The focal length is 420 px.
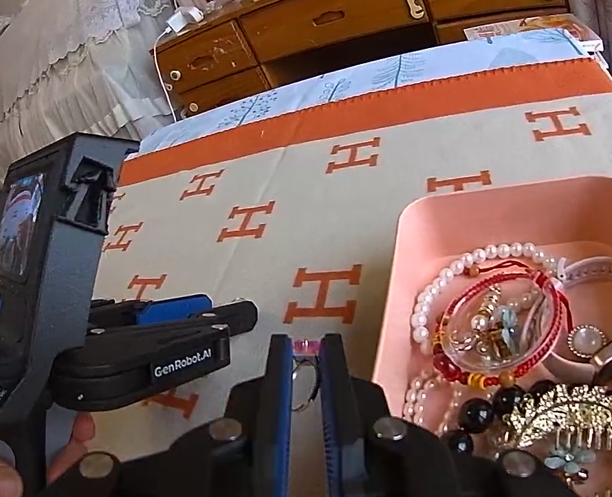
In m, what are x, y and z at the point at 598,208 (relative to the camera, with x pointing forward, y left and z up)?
(0.177, -0.150, 0.019)

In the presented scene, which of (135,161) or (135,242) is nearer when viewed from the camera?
(135,242)

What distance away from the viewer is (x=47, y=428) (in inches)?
4.86

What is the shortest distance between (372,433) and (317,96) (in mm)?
467

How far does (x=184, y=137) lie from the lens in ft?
1.93

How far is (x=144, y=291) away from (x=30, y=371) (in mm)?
228

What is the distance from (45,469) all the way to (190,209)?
0.32 meters

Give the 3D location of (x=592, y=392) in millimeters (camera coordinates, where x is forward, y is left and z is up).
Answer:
(129, -111, -57)

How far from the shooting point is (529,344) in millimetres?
157

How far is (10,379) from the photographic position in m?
0.11

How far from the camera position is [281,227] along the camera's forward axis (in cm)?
32.3

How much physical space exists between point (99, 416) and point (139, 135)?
1.23 m

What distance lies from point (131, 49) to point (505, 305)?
1.43 meters

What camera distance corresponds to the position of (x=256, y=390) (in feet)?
0.32

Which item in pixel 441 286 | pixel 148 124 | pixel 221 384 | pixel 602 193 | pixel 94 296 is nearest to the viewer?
pixel 602 193

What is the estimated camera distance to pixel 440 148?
0.31m

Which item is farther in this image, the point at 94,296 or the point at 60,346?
the point at 94,296

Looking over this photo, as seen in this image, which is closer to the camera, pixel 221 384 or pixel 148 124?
pixel 221 384

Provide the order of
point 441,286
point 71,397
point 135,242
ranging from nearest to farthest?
point 71,397 < point 441,286 < point 135,242

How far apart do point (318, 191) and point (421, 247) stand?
0.14 metres

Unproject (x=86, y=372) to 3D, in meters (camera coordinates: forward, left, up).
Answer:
(0.128, 0.076, -0.044)

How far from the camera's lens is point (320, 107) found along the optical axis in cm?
45.5

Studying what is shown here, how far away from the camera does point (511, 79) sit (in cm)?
34.3
